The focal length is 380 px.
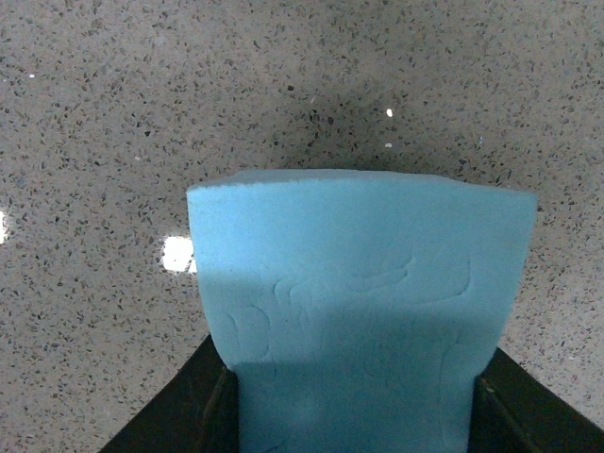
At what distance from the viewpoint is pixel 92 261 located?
0.602 ft

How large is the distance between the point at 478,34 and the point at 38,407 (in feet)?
0.946

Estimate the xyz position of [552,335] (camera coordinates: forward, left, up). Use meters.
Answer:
(0.203, -0.136, -0.056)

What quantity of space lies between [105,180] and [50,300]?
0.219 feet

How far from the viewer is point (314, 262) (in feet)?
0.216

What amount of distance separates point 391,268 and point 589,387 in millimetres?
218

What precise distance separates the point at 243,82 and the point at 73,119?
3.17 inches

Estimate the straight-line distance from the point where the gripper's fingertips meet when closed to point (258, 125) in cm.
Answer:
10.7

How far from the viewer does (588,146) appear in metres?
0.188

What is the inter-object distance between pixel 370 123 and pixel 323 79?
30mm

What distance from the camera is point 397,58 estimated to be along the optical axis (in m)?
0.176

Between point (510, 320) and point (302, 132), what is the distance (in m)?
0.147

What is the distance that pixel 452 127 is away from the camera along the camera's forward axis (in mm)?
182

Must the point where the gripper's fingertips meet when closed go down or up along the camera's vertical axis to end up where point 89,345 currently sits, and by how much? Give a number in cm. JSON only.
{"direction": "down", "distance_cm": 4.0}

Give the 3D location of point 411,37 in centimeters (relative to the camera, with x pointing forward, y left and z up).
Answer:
(17.4, -5.1, 9.1)

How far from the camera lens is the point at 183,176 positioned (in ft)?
0.588

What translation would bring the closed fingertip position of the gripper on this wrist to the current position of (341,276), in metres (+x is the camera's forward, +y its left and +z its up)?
(-0.036, 0.003, 0.011)

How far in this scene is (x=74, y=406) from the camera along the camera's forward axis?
0.641 feet

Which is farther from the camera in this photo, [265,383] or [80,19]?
[80,19]

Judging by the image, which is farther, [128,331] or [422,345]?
[128,331]

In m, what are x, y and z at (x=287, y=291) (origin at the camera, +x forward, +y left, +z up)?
(0.067, 0.003, -0.010)

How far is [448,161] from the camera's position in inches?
7.25

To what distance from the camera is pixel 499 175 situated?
188 millimetres

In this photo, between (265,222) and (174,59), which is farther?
(174,59)

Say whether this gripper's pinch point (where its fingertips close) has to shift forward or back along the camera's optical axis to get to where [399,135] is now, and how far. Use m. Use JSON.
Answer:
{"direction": "forward", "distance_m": 0.079}
